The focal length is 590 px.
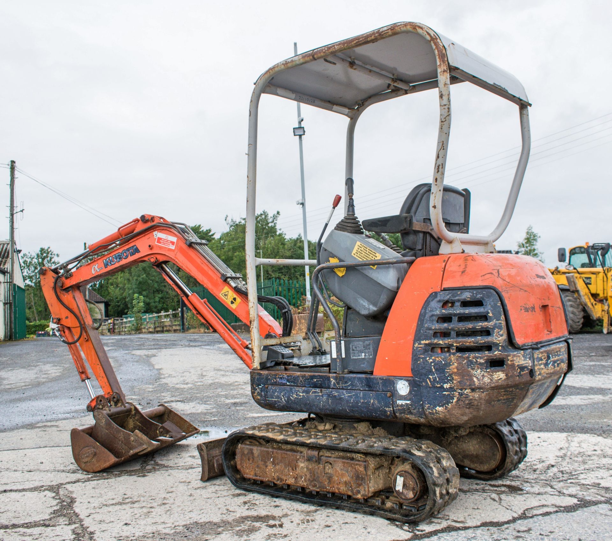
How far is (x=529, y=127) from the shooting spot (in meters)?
4.35

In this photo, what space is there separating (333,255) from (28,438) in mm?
4254

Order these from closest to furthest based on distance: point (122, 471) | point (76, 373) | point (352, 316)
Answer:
point (352, 316) < point (122, 471) < point (76, 373)

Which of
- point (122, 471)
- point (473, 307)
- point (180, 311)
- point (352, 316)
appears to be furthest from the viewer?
point (180, 311)

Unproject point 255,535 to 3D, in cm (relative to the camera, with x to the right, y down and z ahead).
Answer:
(-29, 152, 338)

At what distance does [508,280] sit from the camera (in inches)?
136

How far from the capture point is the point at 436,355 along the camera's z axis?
3.39 meters

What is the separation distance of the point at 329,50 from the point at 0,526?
3.69 metres

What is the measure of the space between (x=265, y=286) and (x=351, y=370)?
48.2ft

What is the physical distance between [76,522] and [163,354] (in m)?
10.9

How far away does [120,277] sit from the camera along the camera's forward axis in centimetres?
6706

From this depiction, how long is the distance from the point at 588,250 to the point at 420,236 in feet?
50.4

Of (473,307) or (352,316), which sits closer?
(473,307)

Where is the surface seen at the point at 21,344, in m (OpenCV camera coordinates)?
(-10.41, 2.69, 21.52)

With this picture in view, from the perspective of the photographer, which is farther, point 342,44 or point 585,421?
point 585,421

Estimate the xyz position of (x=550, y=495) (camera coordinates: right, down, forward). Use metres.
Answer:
(1.66, 1.53, 3.99)

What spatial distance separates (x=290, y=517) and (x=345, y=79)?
3.23m

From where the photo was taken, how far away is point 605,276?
51.7 ft

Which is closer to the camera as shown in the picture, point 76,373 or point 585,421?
point 585,421

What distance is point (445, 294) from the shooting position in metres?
3.45

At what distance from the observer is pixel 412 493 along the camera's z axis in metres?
3.42

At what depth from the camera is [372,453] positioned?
354cm

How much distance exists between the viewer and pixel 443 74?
336 centimetres
